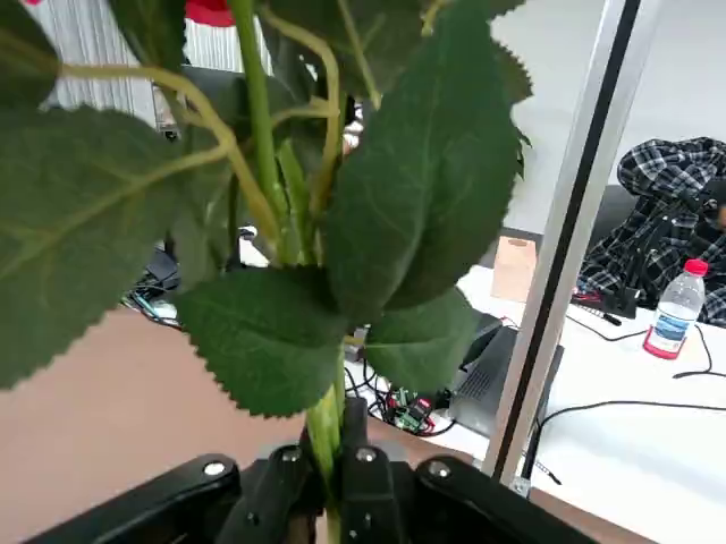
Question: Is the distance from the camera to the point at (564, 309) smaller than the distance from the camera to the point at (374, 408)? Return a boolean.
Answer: true

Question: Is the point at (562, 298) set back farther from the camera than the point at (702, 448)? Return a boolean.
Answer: false

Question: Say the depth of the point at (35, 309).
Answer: ~6.5 cm

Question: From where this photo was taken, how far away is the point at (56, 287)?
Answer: ~6.6 cm

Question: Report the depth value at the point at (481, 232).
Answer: ~7.6 cm

